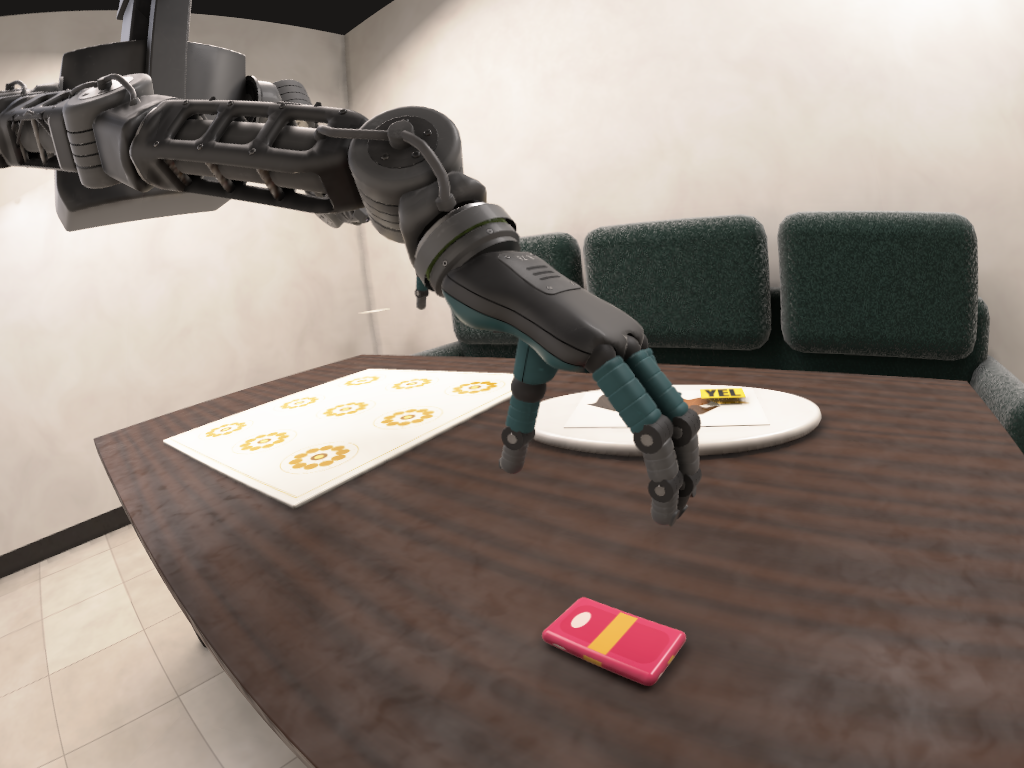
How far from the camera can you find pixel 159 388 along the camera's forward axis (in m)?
2.245

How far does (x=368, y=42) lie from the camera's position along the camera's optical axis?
9.129 ft

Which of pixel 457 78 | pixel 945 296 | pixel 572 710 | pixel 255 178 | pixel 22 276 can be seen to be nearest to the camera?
pixel 572 710

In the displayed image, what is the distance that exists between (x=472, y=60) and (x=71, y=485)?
10.543 feet

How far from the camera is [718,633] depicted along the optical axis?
0.306 m

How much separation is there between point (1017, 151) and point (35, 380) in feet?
14.677

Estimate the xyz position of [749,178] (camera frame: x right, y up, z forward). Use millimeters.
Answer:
(983, 851, 1747)

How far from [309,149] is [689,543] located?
449mm

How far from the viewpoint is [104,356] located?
197.1cm

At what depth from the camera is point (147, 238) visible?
6.902 feet

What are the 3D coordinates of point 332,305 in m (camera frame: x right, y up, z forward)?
(-1.222, 0.534, 3.163)

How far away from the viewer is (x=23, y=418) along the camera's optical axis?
159.6 cm

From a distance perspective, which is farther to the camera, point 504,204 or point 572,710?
point 504,204

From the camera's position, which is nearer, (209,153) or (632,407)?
(632,407)

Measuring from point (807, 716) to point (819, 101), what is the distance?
210.3 cm

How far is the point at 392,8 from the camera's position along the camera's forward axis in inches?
101.46

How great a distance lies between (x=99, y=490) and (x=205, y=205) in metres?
2.286

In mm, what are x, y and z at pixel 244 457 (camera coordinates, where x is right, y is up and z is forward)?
(-475, -131, 777)

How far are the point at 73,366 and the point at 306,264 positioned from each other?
162.4 centimetres

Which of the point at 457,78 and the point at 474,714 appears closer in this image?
the point at 474,714

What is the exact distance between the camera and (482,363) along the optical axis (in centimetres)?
138.0

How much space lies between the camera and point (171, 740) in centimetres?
83.8

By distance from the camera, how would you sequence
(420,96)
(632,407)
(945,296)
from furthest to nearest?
(420,96)
(945,296)
(632,407)
